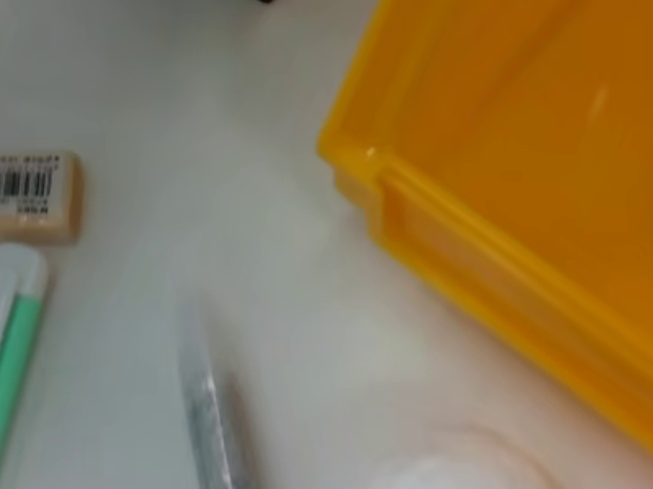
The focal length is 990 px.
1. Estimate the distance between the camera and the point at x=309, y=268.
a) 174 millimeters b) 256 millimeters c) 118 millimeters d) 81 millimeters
b
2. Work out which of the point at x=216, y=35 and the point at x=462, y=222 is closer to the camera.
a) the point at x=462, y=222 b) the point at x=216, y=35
a
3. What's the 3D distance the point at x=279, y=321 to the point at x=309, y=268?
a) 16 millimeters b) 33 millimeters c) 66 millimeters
a
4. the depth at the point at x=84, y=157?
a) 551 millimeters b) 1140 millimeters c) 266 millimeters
c
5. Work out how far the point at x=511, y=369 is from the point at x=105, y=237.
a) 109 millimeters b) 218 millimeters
a
